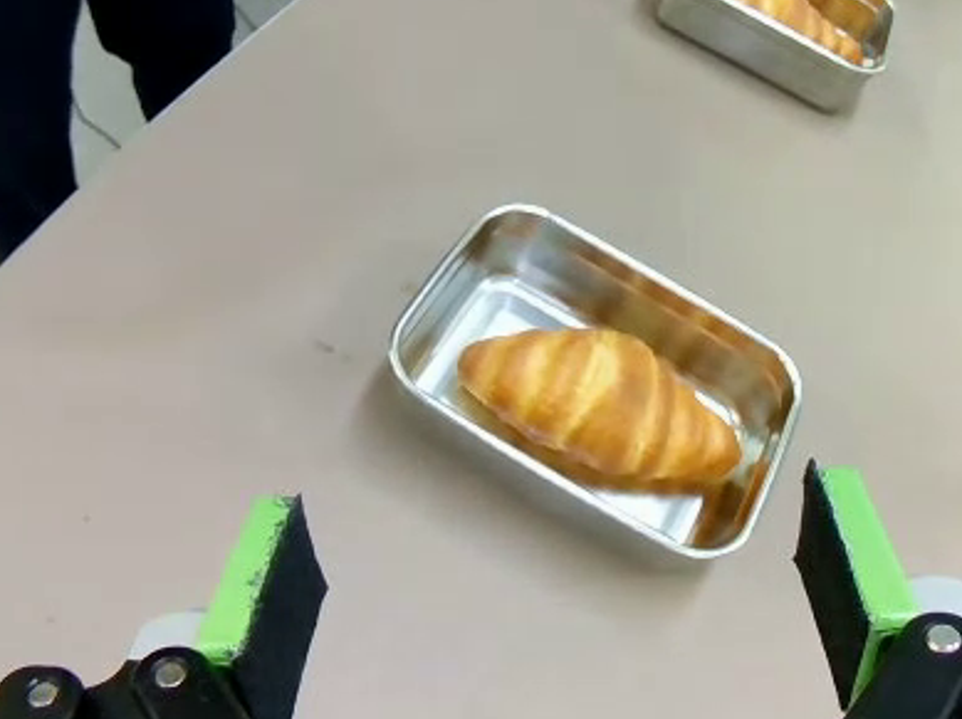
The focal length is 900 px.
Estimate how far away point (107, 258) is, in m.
0.444
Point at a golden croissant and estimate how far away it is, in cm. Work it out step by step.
Position in the image: (589, 394)
Opposite edges: (481, 341), (735, 463)
Size in pixels = sqrt((735 - 481)**2 + (463 - 341)**2) = 282 px
True size ~ 14.3 cm
Depth = focal length * true size / size in pixels = 900 * 14.3 / 282 = 45.6 cm
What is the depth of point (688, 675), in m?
0.389
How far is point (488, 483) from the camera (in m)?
0.426
